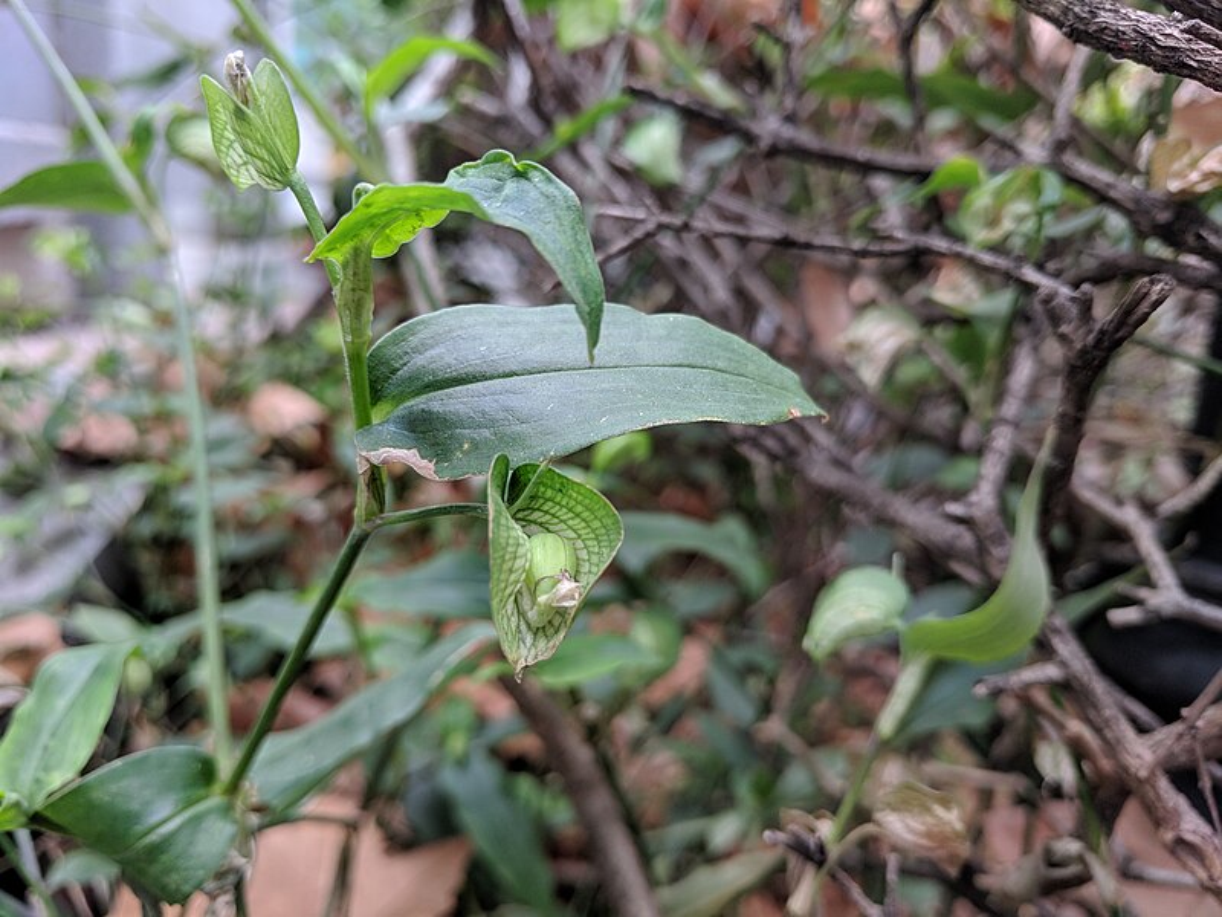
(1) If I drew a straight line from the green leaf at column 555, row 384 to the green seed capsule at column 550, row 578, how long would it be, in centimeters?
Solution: 2.3 cm
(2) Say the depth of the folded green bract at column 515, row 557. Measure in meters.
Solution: 0.113 m
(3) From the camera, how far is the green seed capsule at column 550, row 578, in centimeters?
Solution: 11.6 cm
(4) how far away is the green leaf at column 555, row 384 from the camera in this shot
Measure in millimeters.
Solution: 128 mm
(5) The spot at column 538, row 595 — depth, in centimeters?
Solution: 11.6 cm
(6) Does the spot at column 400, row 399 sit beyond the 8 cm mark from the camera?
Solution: yes
